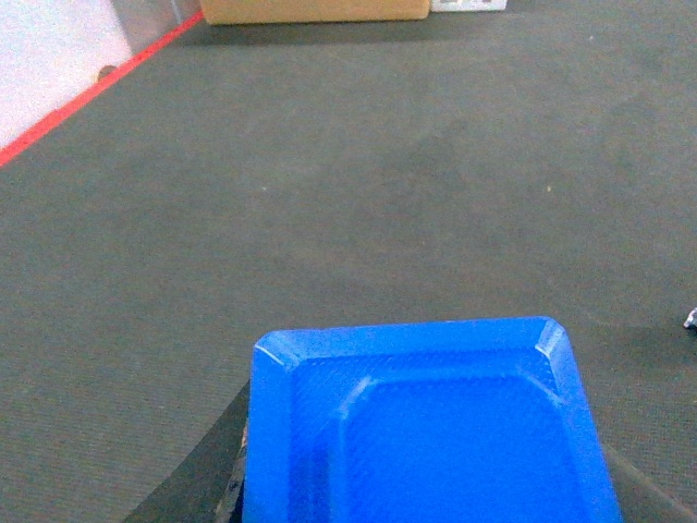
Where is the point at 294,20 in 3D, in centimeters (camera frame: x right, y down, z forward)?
(-13.0, -50.8, 88.3)

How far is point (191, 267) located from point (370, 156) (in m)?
0.236

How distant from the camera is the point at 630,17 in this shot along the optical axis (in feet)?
2.522

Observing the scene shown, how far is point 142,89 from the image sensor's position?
28.17 inches

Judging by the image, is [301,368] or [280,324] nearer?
[301,368]

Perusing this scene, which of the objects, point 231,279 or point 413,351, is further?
point 231,279

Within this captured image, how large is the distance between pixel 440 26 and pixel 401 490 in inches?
35.63

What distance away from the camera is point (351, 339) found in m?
0.067

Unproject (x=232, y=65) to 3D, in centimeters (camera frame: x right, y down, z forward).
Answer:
(-22.1, -35.9, 76.3)

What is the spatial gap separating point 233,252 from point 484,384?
36.6 cm

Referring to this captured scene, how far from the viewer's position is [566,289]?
33.6 cm

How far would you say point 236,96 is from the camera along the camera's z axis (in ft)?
2.183

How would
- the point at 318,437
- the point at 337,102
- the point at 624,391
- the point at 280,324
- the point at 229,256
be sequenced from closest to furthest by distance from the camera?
1. the point at 318,437
2. the point at 624,391
3. the point at 280,324
4. the point at 229,256
5. the point at 337,102

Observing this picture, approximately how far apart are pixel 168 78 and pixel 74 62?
14.9 cm

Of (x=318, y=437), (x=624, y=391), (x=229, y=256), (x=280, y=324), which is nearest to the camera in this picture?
(x=318, y=437)

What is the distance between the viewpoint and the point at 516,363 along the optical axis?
0.064 metres

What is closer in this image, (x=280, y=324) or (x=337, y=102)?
(x=280, y=324)

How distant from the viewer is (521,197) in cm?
42.5

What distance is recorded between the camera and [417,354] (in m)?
0.065

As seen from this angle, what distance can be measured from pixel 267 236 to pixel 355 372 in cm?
36.3

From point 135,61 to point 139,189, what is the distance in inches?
18.74

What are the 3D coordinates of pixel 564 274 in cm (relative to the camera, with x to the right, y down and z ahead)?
(16.3, 0.2, 34.8)

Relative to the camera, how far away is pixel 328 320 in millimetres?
334
